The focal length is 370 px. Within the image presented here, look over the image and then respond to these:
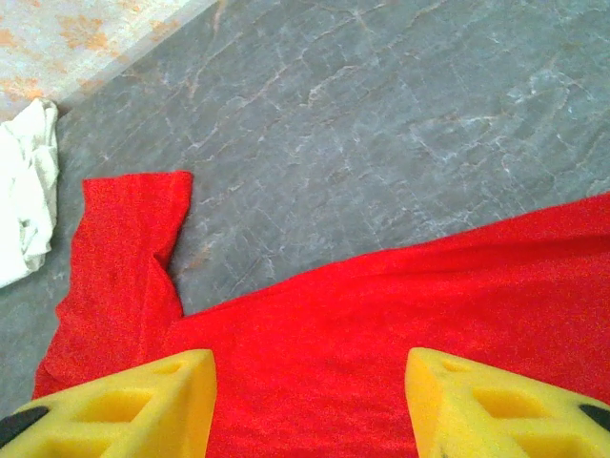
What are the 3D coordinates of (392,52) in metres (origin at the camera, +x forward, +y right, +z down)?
(0.242, 0.054, -0.113)

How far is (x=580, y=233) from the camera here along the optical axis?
16.5 cm

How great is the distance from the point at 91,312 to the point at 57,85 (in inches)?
12.35

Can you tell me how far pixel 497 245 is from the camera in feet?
0.597

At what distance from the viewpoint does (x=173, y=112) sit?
0.354 meters

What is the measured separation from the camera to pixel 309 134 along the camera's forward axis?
0.264m

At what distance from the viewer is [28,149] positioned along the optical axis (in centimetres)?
44.5

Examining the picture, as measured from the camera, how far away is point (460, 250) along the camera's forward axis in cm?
18.9

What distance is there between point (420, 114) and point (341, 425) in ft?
0.599

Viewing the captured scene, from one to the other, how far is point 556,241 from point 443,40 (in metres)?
0.136

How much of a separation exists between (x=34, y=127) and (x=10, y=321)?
0.239 m

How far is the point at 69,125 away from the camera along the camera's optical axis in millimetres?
466

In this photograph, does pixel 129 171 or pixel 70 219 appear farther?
pixel 70 219

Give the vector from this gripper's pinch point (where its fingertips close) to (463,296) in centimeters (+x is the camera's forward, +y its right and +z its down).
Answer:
(9.1, 7.6, 0.0)

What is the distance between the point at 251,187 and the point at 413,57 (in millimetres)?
142

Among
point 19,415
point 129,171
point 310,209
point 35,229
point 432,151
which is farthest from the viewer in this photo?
point 35,229

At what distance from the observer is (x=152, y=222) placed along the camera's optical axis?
0.327 m

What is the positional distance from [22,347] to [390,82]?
0.471 metres

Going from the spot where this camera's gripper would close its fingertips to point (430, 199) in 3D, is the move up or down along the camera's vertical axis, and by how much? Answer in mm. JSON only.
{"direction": "up", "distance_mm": 50}

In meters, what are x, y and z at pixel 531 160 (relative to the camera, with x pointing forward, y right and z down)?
(0.187, 0.112, -0.033)

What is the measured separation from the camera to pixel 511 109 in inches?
7.75

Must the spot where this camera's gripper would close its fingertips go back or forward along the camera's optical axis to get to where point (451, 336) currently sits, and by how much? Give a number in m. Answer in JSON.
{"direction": "forward", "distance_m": 0.090}

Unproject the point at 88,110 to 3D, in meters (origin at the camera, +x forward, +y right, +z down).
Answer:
(0.447, -0.267, -0.140)

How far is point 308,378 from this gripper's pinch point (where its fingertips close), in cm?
13.4

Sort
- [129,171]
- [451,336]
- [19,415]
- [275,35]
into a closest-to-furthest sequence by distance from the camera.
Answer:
[19,415], [451,336], [275,35], [129,171]

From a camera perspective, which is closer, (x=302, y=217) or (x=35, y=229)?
(x=302, y=217)
